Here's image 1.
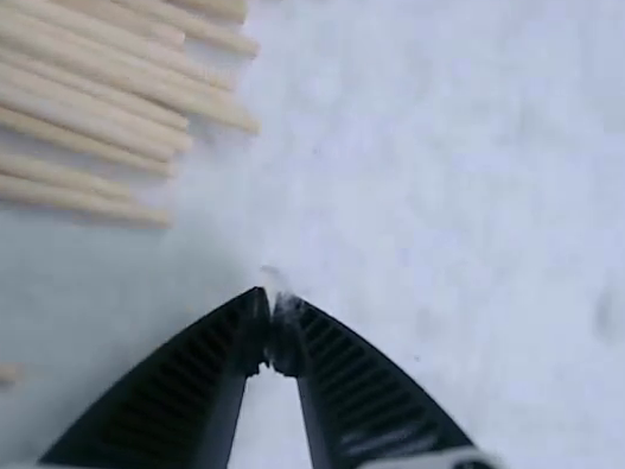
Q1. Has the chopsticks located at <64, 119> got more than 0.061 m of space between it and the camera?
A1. yes

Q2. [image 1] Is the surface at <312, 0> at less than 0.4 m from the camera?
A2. yes

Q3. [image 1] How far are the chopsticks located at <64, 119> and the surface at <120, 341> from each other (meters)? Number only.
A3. 0.058

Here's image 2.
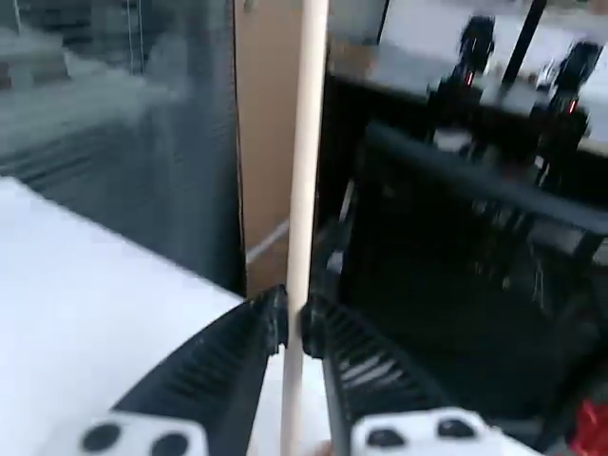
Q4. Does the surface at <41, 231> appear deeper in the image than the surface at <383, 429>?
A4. yes

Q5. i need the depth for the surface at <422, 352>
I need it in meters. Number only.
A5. 0.745

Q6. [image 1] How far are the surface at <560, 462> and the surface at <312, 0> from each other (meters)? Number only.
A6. 0.154

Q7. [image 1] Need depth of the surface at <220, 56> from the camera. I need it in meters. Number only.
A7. 0.152

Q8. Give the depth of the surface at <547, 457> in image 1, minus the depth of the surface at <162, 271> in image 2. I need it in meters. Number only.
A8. -0.347

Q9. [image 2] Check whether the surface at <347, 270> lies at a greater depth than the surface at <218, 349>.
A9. yes

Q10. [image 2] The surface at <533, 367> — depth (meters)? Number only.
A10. 0.677

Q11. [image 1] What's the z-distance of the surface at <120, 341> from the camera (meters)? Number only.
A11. 0.137

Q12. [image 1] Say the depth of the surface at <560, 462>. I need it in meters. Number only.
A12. 0.157

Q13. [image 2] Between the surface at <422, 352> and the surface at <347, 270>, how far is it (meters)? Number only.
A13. 0.193

